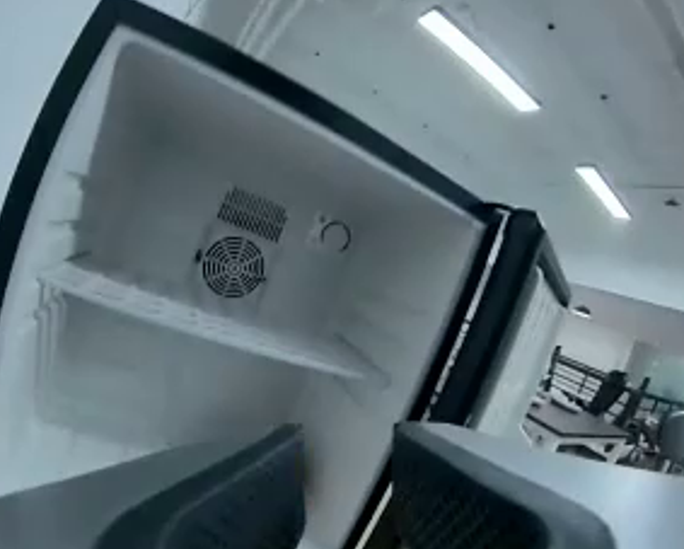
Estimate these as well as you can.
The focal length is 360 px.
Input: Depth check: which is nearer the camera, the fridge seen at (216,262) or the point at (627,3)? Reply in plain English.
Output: The fridge seen at (216,262), I think.
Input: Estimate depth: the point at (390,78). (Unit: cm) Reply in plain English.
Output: That's 352 cm.
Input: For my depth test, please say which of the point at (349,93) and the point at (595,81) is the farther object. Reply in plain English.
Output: The point at (349,93) is deeper.
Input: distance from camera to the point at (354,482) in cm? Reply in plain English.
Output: Its depth is about 38 cm.
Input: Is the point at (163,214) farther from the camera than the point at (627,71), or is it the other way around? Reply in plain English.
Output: I think the point at (627,71).
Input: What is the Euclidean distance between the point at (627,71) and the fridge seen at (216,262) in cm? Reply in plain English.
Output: The distance is about 311 cm.
